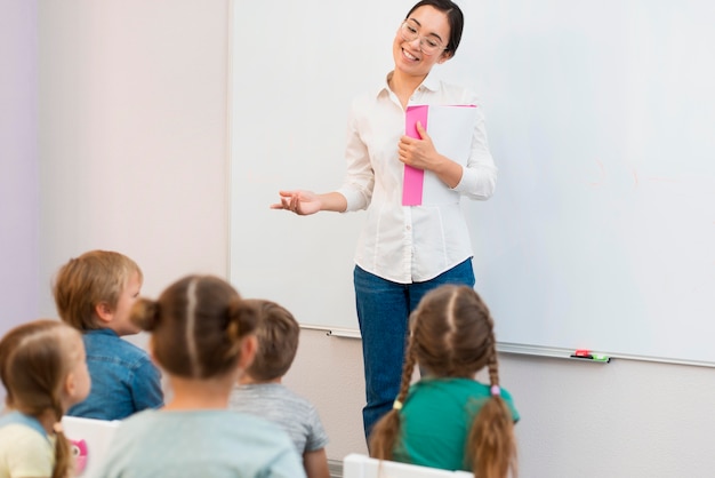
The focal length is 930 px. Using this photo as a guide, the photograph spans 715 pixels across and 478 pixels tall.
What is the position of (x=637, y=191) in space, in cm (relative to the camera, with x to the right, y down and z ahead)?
(84, -14, 279)

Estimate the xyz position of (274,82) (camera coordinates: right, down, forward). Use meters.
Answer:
(-0.30, -0.57, 3.39)

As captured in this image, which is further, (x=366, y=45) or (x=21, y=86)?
(x=21, y=86)

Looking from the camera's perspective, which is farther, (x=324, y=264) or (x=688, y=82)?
(x=324, y=264)

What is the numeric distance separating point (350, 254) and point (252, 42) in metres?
0.87

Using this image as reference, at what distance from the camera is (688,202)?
8.96ft

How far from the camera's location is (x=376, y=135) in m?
2.78

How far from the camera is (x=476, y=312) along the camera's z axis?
6.39 ft

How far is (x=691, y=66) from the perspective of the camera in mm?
2695

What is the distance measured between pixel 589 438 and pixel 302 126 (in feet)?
4.76

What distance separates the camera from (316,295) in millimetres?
3367

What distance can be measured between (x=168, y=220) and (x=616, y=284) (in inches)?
68.9

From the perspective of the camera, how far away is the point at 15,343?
1739mm

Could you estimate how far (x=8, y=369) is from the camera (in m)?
1.74

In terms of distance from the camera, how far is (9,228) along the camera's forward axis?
3.81m

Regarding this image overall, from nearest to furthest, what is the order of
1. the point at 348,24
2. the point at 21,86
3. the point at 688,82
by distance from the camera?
the point at 688,82, the point at 348,24, the point at 21,86

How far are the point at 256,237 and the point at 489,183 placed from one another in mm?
1082

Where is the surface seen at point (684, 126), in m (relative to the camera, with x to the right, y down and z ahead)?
(0.96, -0.33, 2.72)

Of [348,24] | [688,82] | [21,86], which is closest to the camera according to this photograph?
[688,82]

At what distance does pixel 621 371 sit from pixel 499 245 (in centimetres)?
54

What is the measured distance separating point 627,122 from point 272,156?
1.28 meters

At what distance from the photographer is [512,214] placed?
2969 millimetres

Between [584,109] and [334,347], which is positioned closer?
[584,109]
